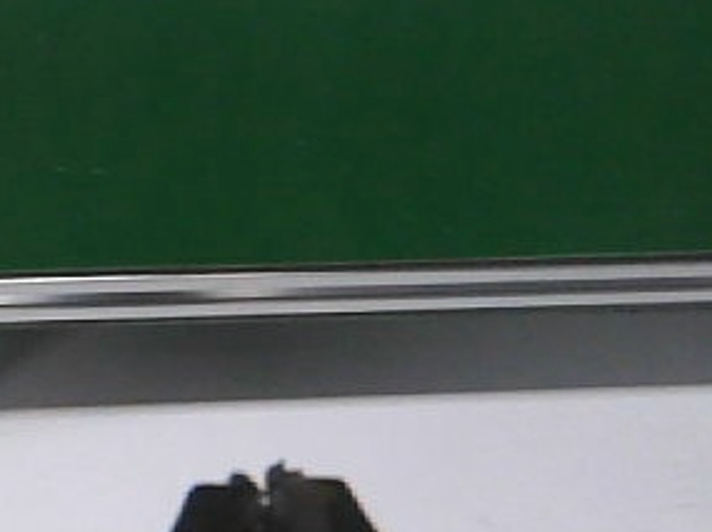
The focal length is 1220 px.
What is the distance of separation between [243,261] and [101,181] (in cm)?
5.3

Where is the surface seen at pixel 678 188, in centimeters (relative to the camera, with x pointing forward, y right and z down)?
(39.8, 10.1, -2.4)

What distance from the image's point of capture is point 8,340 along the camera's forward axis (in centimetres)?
41.0

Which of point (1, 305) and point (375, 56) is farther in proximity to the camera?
point (375, 56)

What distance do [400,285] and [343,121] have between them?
0.07 m

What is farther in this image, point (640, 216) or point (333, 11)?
point (333, 11)

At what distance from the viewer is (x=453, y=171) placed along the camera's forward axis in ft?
1.29

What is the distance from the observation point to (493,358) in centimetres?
43.5

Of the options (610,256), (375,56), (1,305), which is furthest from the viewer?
(375,56)

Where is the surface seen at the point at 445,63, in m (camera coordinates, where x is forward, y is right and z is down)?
(0.423, 0.030, -0.069)

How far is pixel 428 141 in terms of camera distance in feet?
1.31

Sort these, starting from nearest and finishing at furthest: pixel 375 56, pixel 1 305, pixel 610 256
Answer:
pixel 1 305 → pixel 610 256 → pixel 375 56

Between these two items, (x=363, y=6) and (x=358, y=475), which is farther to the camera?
(x=363, y=6)

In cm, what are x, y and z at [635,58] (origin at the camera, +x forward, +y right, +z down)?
(43.7, 9.7, -7.2)

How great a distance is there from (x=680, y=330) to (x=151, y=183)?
20.3 centimetres

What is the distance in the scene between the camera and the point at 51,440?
0.39 meters

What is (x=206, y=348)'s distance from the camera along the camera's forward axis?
420 millimetres

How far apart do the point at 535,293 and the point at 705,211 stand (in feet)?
0.20

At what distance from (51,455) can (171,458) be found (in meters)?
0.04

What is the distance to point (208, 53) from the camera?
41.2cm

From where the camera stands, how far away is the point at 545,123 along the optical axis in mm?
411

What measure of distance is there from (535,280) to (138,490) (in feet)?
0.46

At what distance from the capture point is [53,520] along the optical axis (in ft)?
1.22
